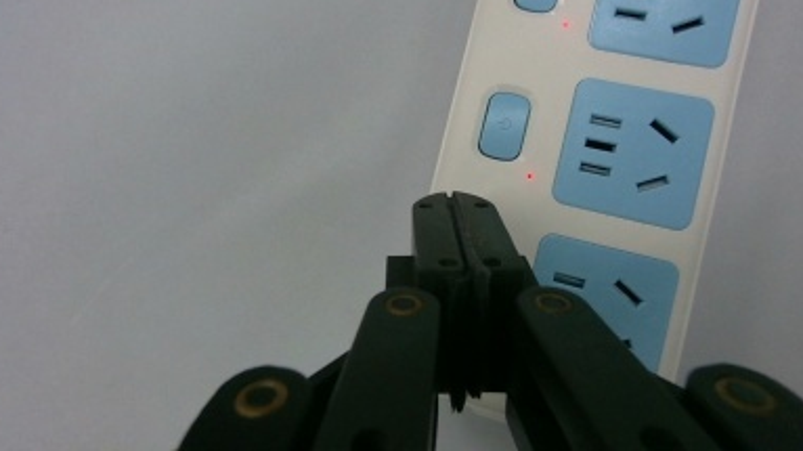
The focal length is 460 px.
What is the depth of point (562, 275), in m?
0.118
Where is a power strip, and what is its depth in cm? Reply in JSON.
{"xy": [594, 110], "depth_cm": 11.9}
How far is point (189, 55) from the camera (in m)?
0.179
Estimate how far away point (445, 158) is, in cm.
12.6
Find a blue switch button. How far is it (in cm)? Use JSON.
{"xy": [506, 116], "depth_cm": 12.4}
